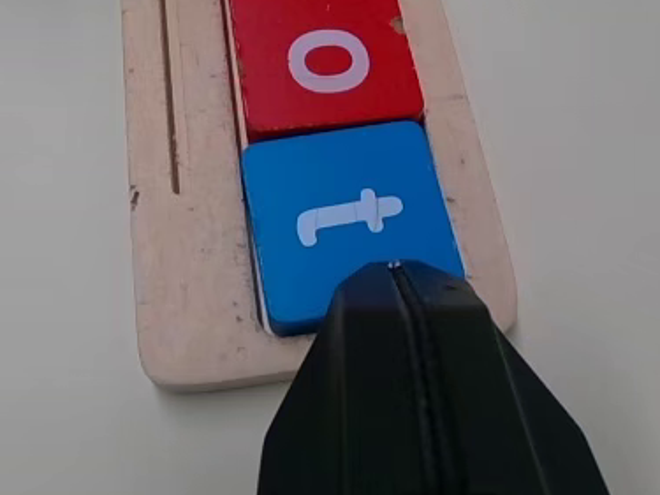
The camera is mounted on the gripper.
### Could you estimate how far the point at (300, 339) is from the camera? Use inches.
4.6 in

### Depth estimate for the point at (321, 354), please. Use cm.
7.8 cm

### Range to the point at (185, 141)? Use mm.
128 mm

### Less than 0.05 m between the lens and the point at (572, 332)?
no

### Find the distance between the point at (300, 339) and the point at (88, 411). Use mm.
37 mm

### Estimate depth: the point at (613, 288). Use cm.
13.0 cm

